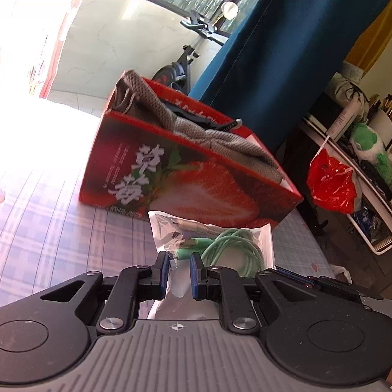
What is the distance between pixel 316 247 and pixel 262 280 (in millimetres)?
556

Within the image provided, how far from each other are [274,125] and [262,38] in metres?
0.242

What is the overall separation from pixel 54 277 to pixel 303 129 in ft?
2.216

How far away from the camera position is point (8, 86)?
0.448m

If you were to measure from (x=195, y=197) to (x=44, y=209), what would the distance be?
0.201 meters

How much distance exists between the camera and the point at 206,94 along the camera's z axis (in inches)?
20.21

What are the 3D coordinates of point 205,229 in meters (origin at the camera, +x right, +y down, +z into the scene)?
(0.007, 0.027, 0.183)

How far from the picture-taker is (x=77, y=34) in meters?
1.285

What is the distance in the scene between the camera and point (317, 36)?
392mm

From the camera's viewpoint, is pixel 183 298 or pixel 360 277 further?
pixel 360 277

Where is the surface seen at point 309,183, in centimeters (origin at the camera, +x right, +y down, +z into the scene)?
(27.9, -3.1, 50.0)

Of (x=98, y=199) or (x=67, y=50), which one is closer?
(x=98, y=199)

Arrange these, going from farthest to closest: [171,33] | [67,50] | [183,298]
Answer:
1. [171,33]
2. [67,50]
3. [183,298]

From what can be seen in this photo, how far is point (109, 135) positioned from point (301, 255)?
18.57 inches

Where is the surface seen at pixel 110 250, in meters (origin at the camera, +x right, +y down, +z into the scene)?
(-0.102, 0.065, 0.248)

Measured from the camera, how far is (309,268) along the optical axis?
0.449m

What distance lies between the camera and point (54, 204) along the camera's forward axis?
251mm

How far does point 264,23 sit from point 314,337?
23.40 inches

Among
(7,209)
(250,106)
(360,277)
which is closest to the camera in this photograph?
(7,209)

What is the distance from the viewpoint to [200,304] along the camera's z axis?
14.5cm

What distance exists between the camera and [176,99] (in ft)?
1.340

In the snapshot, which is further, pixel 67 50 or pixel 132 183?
pixel 67 50

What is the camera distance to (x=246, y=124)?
1.881ft
